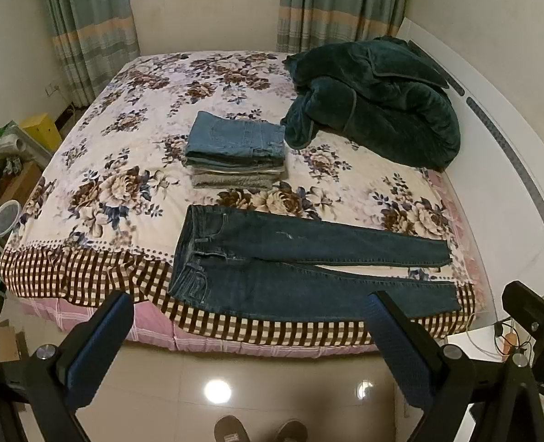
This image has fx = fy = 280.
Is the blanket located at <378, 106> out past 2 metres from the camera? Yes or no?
no
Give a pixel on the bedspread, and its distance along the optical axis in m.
<136, 156>, 1.00 metres
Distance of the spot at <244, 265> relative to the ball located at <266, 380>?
not found
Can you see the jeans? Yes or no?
yes
